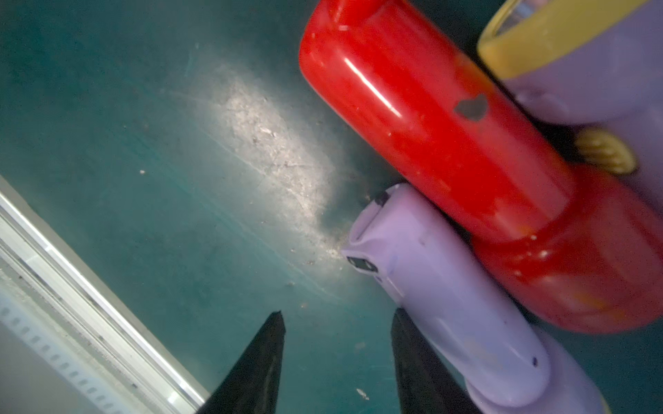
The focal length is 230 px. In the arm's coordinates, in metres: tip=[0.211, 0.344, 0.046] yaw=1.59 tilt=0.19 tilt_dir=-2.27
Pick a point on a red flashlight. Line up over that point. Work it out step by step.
Red flashlight: at (567, 236)
Where the gripper would land: (341, 272)
Offset right in the picture: about 0.068 m
Offset up in the picture: about 0.049 m
Picture right, in the arm's axes = (cos(yaw), sin(yaw)) = (cos(1.59), sin(1.59)) = (-0.019, 1.000)
Picture up, in the arm's axes = (-sin(yaw), cos(yaw)) = (-1.000, -0.019)
Move = offset right * picture right + offset up * picture up = 0.068 * (-0.019, 1.000) + 0.049 * (-1.000, -0.019) = (-0.050, 0.067) m
Goal = tip + move = (0.211, 0.344) + (-0.050, 0.067) = (0.161, 0.411) m
Distance to move = sqrt((-0.050)^2 + 0.067^2) = 0.084 m
Already lined up (within 0.02 m)? 0.084 >= 0.02, so no
